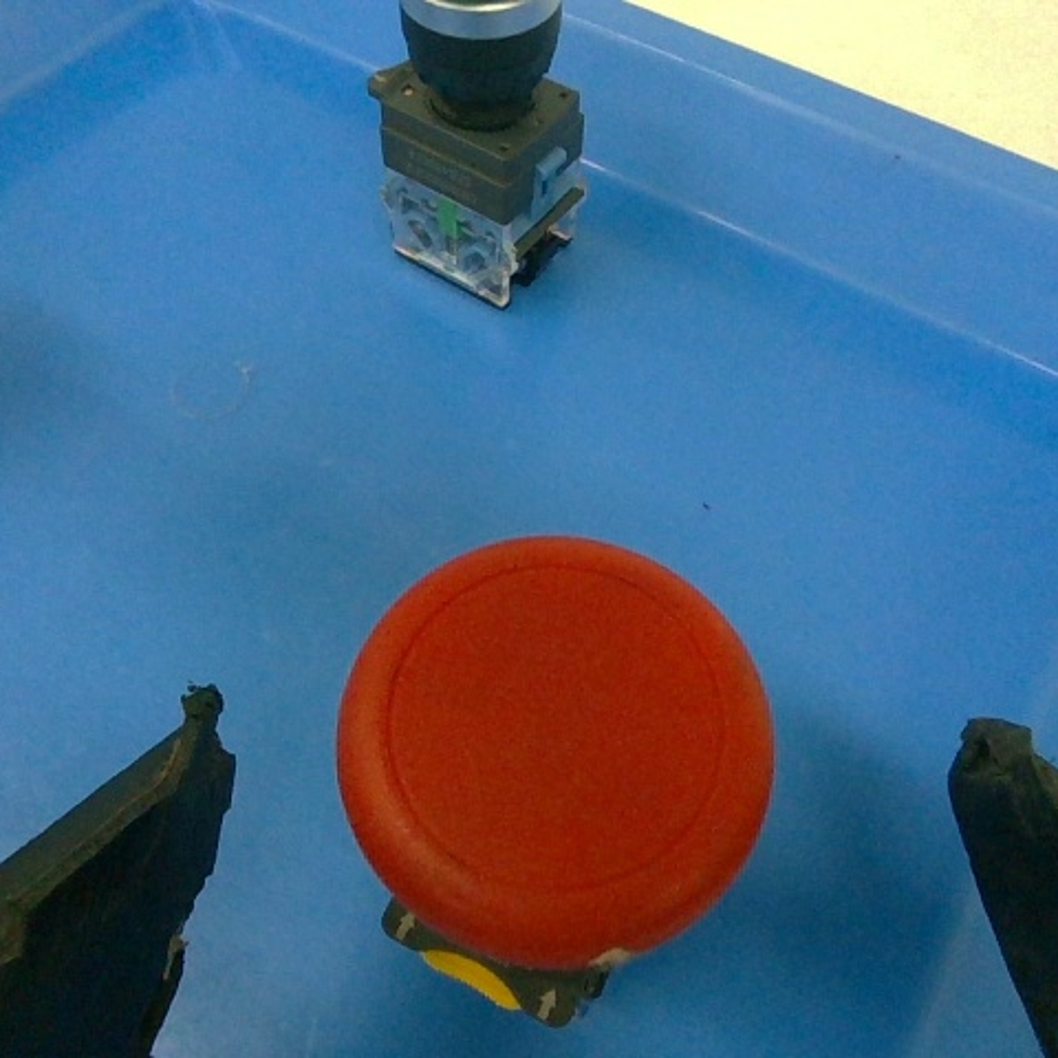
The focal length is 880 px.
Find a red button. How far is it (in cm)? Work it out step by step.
Position in the image: (556, 754)
Edge pixels: (347, 805), (763, 697)
Apparent span = sqrt((763 - 347)^2 + (805 - 697)^2) = 430 px
Physical span ≈ 3.8 cm
Distance = focal length * physical span / apparent span = 880 * 3.8 / 430 = 7.8 cm
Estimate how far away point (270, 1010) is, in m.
0.13
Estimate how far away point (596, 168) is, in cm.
22.3
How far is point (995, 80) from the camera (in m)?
0.26
